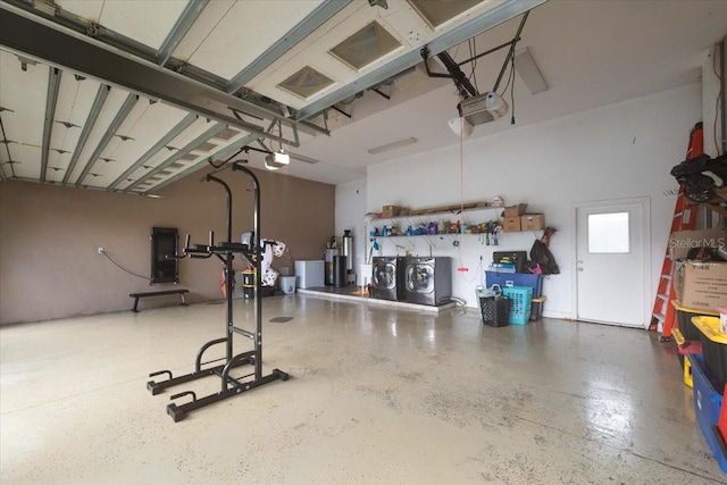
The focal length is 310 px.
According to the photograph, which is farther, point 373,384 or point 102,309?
point 102,309

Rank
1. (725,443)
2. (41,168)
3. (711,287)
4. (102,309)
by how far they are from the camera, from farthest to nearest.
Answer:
(102,309) > (41,168) > (711,287) > (725,443)

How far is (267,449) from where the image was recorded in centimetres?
184

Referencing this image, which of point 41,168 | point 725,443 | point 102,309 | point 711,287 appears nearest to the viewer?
point 725,443

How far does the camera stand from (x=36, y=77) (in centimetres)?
213

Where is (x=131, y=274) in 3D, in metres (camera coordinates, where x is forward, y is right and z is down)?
(6.36, -4.81, 0.66)

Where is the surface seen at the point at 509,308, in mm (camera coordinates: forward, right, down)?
(4840, 2301, 1039)

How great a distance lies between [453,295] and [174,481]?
5.58 m

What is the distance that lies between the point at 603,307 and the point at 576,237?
1.13m

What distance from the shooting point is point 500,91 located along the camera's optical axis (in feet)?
13.9

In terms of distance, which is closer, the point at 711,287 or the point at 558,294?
the point at 711,287

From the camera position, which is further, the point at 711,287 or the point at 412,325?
the point at 412,325

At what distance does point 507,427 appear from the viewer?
2039 mm

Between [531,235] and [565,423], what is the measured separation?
154 inches

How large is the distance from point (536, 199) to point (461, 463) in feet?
16.0

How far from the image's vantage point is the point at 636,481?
1.56 metres

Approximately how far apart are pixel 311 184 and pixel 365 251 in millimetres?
2696

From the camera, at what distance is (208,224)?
24.3 ft

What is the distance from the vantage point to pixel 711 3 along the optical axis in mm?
2736

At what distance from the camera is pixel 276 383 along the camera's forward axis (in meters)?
2.75

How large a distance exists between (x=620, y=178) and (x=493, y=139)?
7.08ft

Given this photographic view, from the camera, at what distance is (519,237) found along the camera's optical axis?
217 inches

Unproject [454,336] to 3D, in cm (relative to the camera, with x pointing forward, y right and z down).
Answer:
(416, 124, 128)
